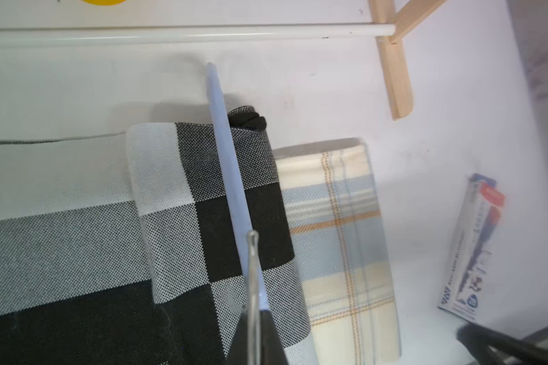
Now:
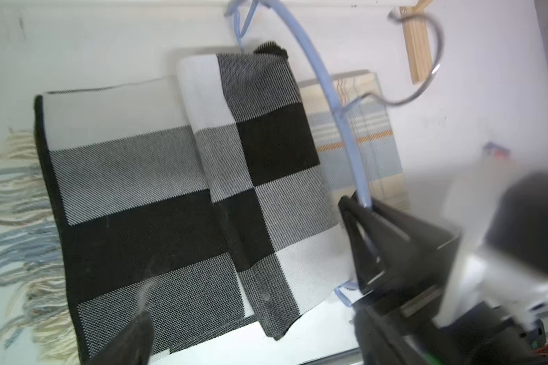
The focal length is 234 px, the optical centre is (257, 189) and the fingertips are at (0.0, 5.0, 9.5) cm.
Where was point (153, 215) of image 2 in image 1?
[78, 312]
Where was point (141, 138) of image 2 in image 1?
[73, 214]
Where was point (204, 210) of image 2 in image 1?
[146, 306]
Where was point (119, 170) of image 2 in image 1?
[40, 254]
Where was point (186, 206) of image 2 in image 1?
[123, 300]
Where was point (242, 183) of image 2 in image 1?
[196, 278]
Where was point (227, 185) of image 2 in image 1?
[175, 282]
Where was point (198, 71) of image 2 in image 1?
[152, 141]
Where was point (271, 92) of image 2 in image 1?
[241, 168]
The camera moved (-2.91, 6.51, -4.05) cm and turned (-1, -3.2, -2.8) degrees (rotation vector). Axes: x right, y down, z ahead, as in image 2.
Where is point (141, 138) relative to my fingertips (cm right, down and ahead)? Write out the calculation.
Same point in image 1: (73, 214)
Lens distortion: small, but non-square pixels can throw off triangulation
Depth by eye ≈ 27.4 cm
Right of the camera ≈ -13.6 cm
Down from the camera ≈ -5.5 cm
Offset = (right, down, depth) - fingertips = (-13.6, -5.5, 27.4) - (0.0, 5.0, 9.5) = (-13.6, -10.5, 17.9) cm
Would the fingertips close on that exact spot? no
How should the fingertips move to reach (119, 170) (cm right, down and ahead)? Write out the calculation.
Same point in image 1: (40, 254)
Lens distortion: small
Corrected for the turn = (40, 254) rotated by (1, 3.2, 2.8) degrees = (61, 237)
Parallax in y = 237 - 170 = 67 px
Pixels from centre = 237 - 189 = 48 px
Depth = (focal length · move down - pixels from centre · move ahead) / parallax = (234 · 6.51 - 48 · (-4.05)) / 67 = (1523.34 - (-194.4)) / 67 = 1717.74 / 67 = 25.6 cm
Right of the camera ≈ -15.2 cm
Down from the camera ≈ -1.9 cm
Offset = (right, down, depth) - fingertips = (-15.2, -1.9, 25.6) - (0.0, 5.0, 9.5) = (-15.2, -6.9, 16.1) cm
Would the fingertips close on that exact spot? no
